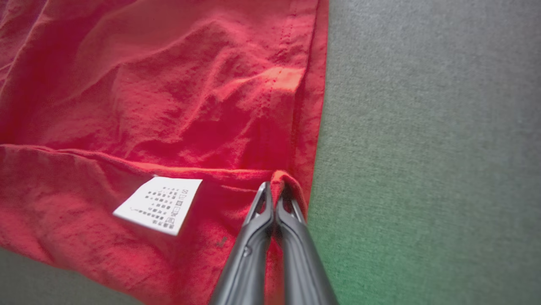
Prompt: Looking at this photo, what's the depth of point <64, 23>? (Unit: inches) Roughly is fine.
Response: 5 in

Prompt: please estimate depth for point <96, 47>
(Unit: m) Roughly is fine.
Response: 0.13 m

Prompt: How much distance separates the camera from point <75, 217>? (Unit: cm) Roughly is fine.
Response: 11 cm

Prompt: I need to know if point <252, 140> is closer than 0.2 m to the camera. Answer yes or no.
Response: Yes

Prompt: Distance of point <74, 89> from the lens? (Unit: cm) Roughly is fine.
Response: 14 cm

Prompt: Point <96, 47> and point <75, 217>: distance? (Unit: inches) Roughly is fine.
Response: 4 in

